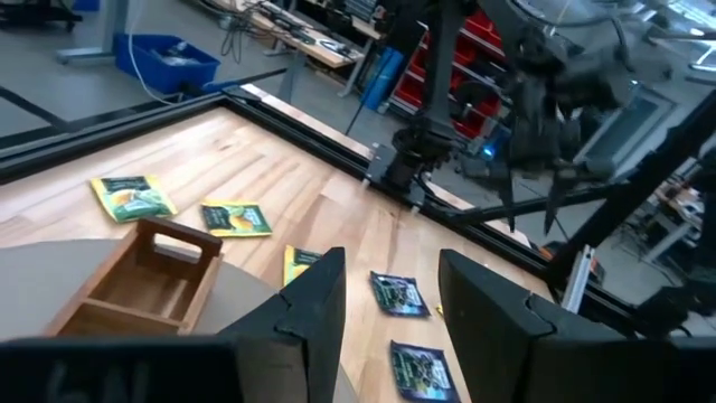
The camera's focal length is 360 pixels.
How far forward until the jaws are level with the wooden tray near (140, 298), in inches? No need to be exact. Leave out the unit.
6
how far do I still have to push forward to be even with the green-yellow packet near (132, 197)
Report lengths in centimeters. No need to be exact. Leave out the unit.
27
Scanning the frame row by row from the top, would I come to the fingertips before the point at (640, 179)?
no
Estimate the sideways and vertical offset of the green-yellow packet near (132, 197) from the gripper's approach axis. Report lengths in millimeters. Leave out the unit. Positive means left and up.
[259, -70]
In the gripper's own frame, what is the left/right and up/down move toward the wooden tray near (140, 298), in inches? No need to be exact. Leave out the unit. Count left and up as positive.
[8, -5]
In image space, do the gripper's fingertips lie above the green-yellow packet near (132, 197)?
no
